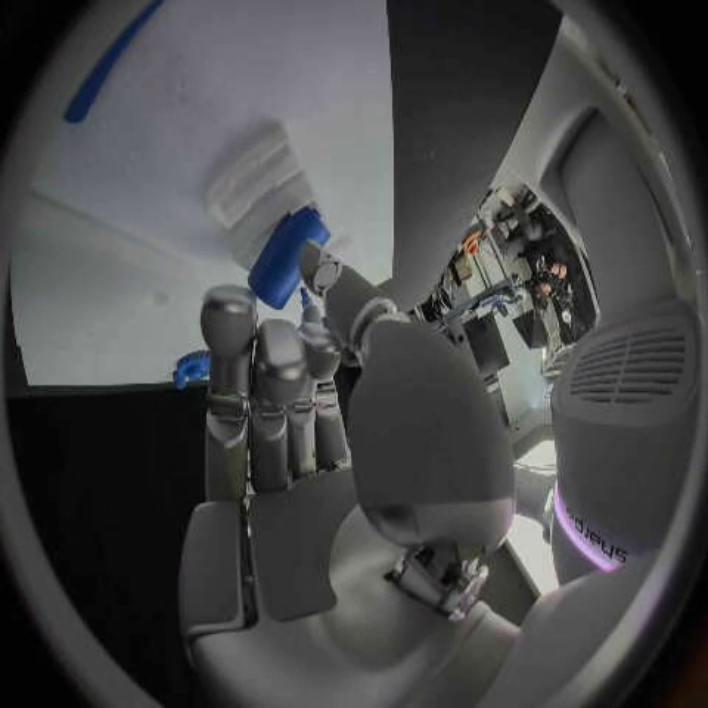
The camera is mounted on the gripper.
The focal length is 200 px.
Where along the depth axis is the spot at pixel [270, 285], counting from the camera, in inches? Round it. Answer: roughly 5 inches
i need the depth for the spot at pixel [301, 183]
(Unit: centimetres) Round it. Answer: roughly 10 centimetres
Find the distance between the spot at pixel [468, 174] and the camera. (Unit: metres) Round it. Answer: roughly 0.16 metres
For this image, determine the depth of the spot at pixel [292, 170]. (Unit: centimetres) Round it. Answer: roughly 9 centimetres
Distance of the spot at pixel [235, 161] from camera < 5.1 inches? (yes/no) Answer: yes
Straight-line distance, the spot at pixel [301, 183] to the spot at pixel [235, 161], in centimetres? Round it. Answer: roughly 4 centimetres
